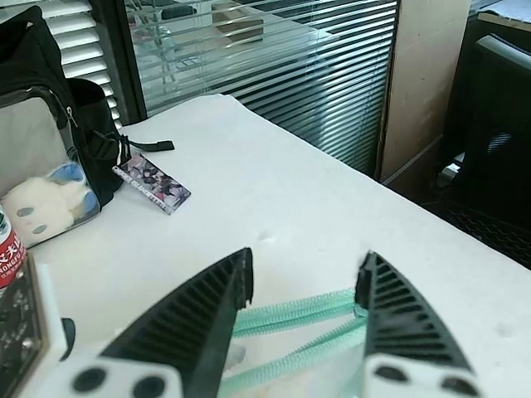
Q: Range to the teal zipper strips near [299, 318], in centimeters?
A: Roughly 16.1 cm
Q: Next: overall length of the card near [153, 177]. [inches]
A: Roughly 3.8 in
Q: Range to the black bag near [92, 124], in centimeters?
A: Roughly 45.7 cm
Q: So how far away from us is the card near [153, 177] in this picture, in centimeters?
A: Roughly 51.8 cm
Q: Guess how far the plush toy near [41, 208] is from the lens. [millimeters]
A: Roughly 422 mm
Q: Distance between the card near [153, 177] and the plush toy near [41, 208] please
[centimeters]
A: Roughly 14.1 cm
